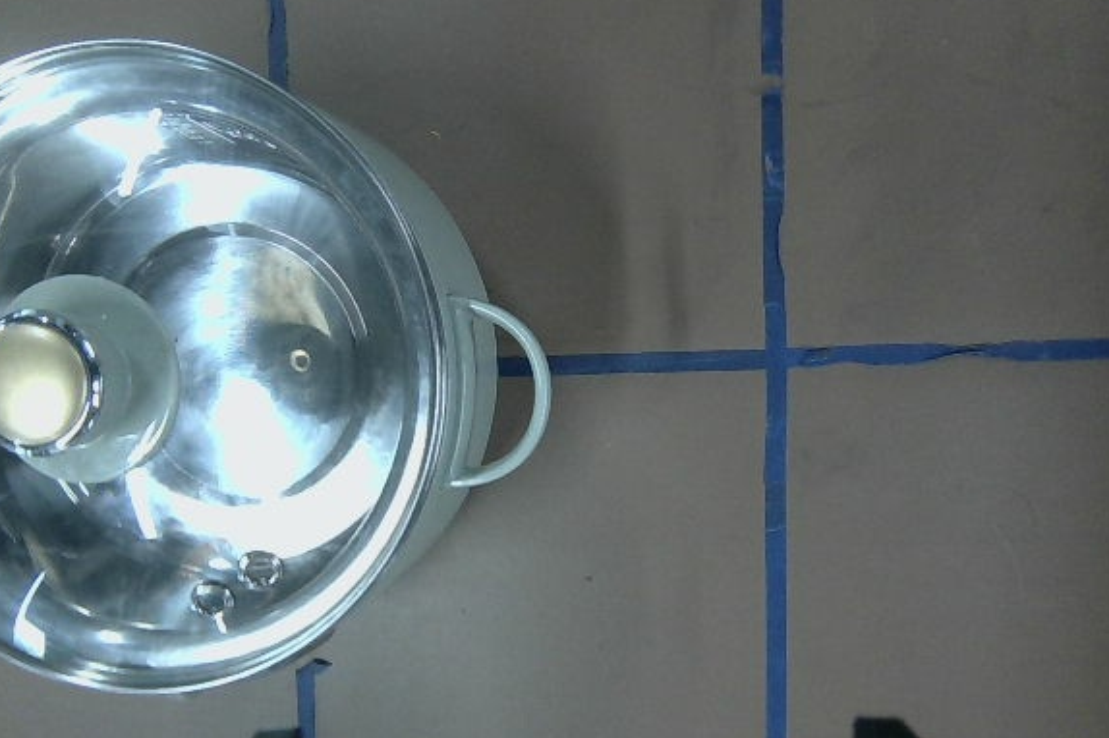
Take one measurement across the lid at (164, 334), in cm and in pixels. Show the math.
Actual span ~ 24.0 cm
Endpoints: (164, 45), (164, 688)
Apparent span = 688 - 45 = 643 px
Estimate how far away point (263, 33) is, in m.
0.454
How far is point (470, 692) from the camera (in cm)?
47.3
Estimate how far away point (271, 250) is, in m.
0.421
